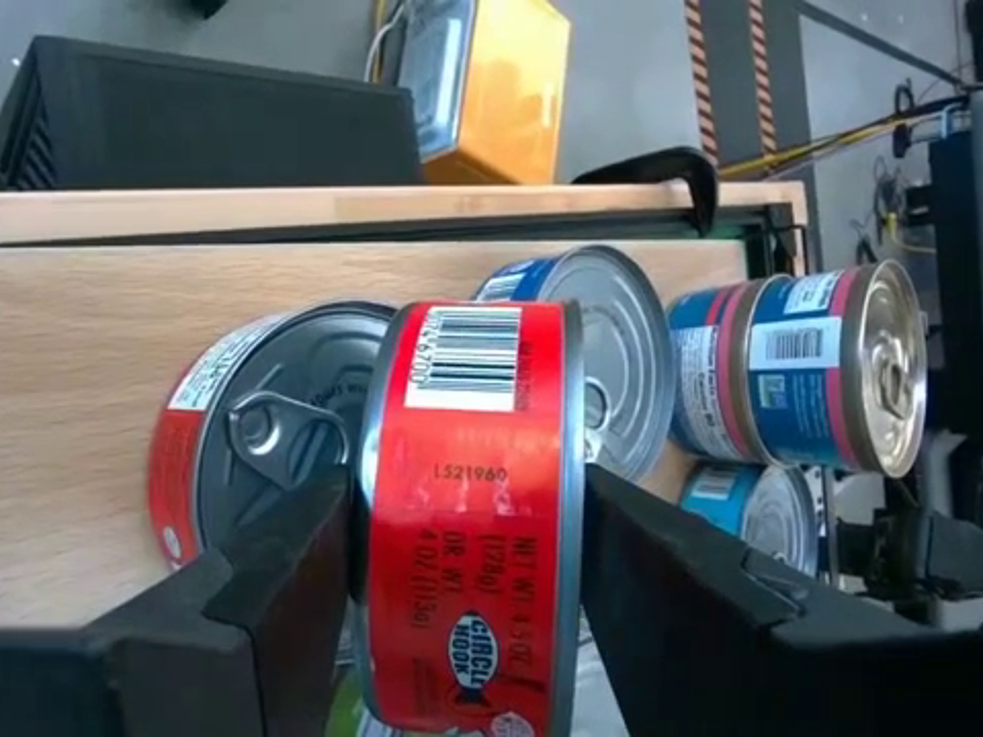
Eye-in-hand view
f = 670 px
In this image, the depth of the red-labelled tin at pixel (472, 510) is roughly 4 inches.
